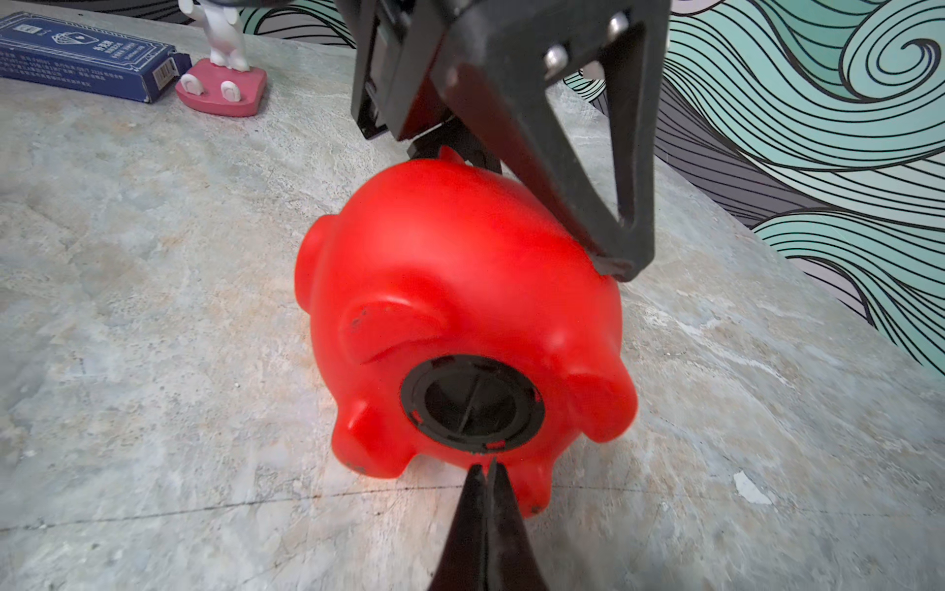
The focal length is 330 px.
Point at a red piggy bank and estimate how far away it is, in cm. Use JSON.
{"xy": [460, 304], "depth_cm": 8.4}
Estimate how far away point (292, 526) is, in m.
0.119
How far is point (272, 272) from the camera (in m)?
0.181
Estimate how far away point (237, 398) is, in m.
0.138
